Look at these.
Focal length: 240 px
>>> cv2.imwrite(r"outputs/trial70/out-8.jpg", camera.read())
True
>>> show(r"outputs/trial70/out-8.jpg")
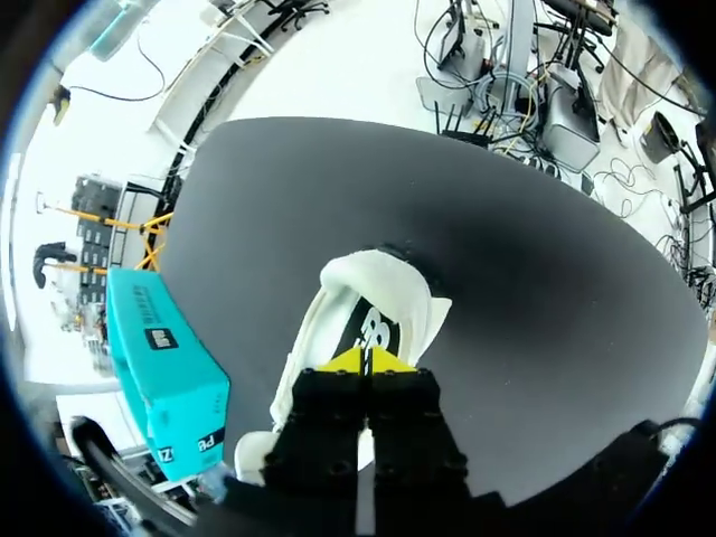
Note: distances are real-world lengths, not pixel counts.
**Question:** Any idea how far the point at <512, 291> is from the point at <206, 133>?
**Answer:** 297.2 cm

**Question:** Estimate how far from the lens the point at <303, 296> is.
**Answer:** 25.6 cm

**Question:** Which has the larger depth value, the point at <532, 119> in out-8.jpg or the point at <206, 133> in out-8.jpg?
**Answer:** The point at <206, 133> in out-8.jpg

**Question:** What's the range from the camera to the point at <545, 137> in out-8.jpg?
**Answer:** 59.2 cm

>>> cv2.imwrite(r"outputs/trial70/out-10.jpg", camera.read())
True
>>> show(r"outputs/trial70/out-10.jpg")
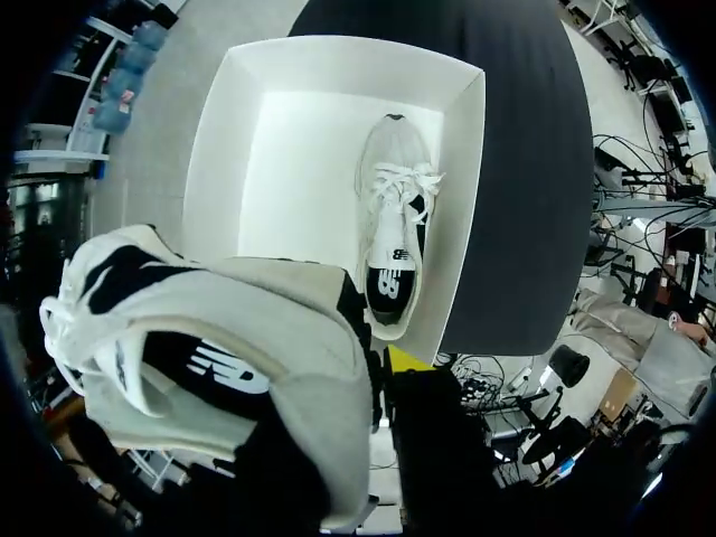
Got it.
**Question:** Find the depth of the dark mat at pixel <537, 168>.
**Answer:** 32.3 cm

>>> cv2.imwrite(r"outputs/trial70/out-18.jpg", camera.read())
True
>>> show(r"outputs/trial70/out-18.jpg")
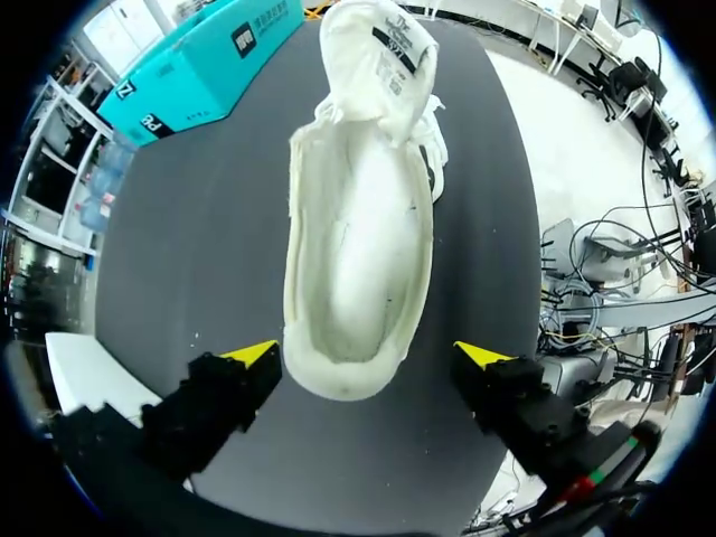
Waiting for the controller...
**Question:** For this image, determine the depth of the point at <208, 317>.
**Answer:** 20.2 cm

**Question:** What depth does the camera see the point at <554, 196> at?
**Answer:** 96.9 cm

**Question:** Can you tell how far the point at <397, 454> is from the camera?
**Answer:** 16.8 cm

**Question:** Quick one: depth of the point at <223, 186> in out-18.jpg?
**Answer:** 23.0 cm

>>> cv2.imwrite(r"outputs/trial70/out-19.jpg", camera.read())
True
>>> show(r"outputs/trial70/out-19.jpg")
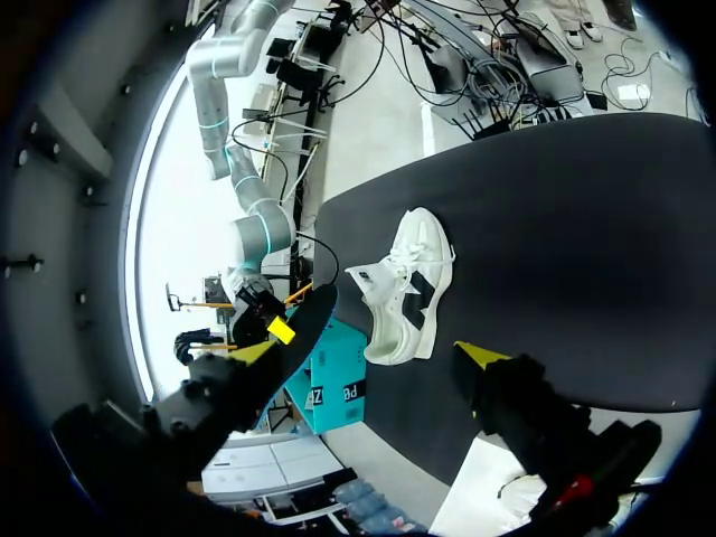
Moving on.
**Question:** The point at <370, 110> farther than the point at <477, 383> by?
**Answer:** 192.0 cm

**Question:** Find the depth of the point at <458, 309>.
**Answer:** 37.5 cm

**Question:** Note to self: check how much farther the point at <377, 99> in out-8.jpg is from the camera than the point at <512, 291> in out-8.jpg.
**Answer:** 92.8 cm

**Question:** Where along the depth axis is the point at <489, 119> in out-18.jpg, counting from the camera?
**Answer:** 23.0 cm

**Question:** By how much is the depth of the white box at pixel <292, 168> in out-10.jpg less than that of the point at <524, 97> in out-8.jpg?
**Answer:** 27.3 cm

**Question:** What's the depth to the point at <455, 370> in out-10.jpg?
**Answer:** 126.2 cm

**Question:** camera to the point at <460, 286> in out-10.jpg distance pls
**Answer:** 36.8 cm

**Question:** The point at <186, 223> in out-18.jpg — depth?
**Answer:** 22.5 cm

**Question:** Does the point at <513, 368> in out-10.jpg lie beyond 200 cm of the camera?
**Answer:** No

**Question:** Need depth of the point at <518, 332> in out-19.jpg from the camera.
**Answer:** 27.9 cm

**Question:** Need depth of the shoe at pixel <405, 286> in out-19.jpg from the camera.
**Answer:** 37.1 cm

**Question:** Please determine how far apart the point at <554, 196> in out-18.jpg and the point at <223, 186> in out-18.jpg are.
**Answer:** 147.6 cm

